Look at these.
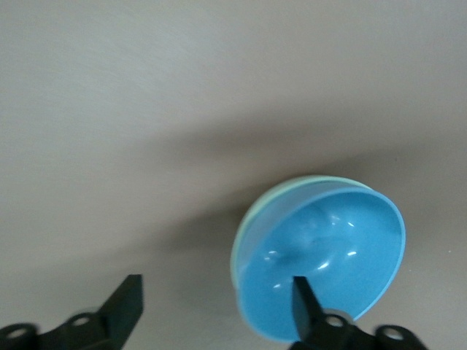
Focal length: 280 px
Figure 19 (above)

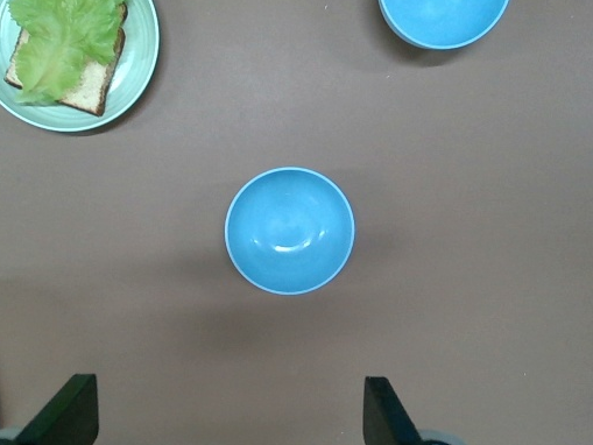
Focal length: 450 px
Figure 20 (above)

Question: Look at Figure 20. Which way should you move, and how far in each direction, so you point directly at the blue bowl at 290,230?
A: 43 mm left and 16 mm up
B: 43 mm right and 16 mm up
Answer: B

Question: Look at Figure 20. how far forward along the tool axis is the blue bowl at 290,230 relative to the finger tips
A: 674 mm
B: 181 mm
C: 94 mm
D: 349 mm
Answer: D

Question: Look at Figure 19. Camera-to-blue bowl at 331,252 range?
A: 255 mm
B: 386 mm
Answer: A

